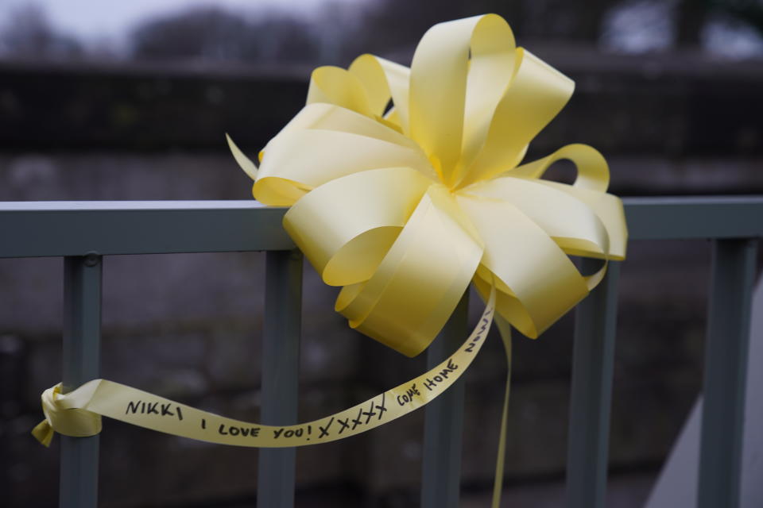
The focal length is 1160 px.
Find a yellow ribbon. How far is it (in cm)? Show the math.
Pixel: (245, 432)
Edge pixels: (32, 432), (470, 363)
Size in the image = √((470 - 32)² + (432 - 363)²) = 443 px
Real size ≈ 29.0 cm
Distance = focal length · real size / size in the image = 1160 · 29.0 / 443 = 75.9 cm
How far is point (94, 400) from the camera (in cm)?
74.3
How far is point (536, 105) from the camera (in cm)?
86.2
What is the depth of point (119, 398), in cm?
74.2
